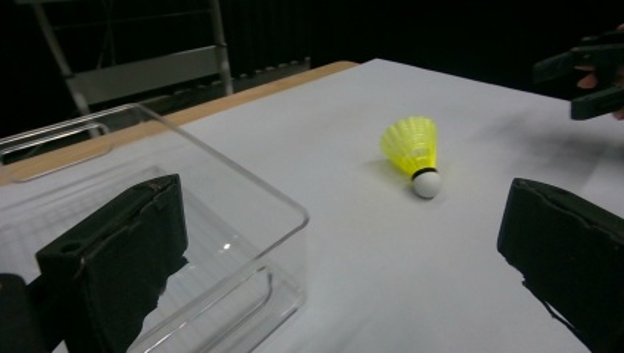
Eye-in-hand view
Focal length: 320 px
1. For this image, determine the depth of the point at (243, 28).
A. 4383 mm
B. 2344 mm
B. 2344 mm
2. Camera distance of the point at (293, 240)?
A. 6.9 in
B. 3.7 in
A. 6.9 in
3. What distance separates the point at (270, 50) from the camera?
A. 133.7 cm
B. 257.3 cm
B. 257.3 cm
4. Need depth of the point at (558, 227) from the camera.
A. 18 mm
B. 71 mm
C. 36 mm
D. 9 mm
B. 71 mm
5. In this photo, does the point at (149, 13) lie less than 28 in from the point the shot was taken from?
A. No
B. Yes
A. No
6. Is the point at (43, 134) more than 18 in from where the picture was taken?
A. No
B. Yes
A. No
